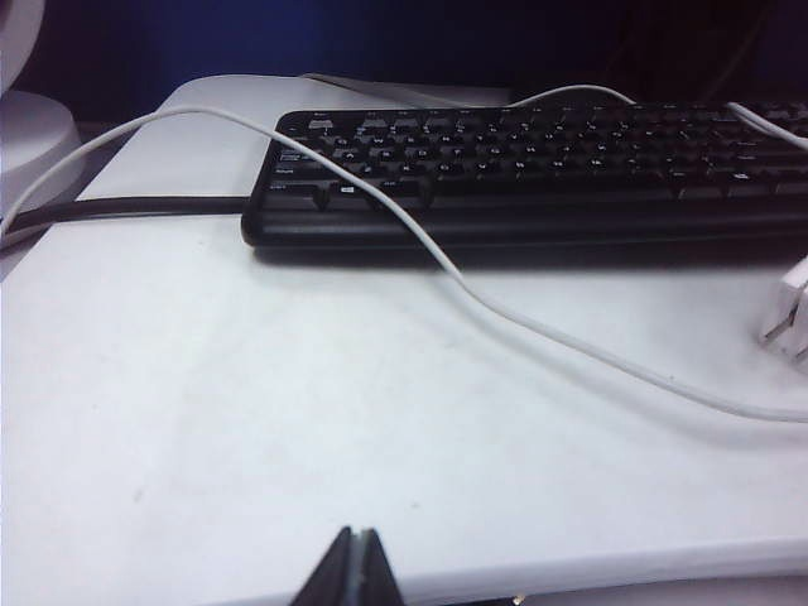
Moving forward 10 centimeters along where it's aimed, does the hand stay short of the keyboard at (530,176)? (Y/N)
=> Y
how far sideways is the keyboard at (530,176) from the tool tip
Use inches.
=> 2.4 right
